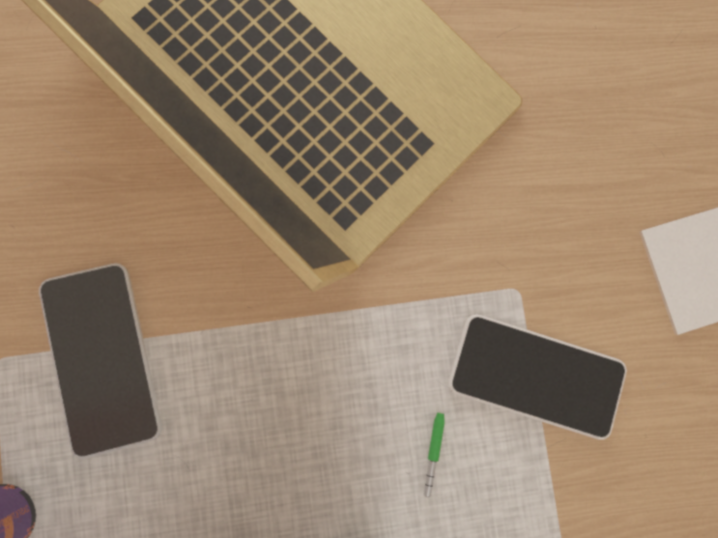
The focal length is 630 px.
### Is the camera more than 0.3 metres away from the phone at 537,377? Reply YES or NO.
YES.

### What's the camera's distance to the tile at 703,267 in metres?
Roughly 0.558 metres.

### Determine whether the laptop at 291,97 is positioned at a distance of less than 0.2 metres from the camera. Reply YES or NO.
NO.

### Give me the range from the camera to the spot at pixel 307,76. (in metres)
Roughly 0.550 metres.

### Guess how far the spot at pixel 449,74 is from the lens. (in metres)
Roughly 0.557 metres.

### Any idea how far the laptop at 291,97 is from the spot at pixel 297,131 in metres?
Roughly 0.032 metres.

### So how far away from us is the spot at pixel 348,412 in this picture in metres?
Roughly 0.531 metres.

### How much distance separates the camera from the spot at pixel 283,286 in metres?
Roughly 0.540 metres.

